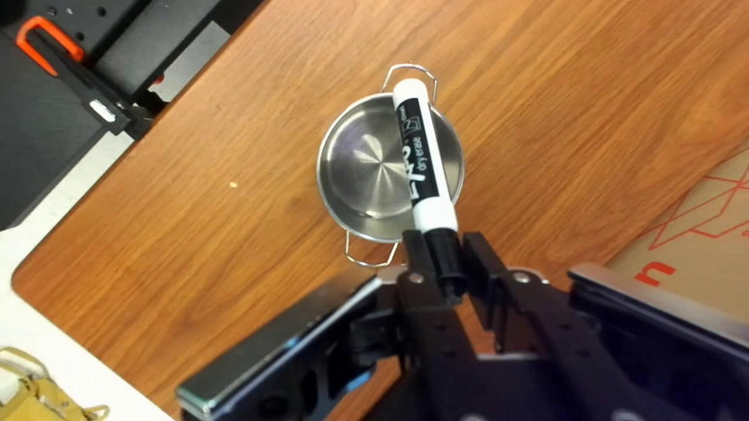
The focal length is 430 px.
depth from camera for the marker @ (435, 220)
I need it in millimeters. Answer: 172
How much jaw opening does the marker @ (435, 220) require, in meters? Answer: 0.017
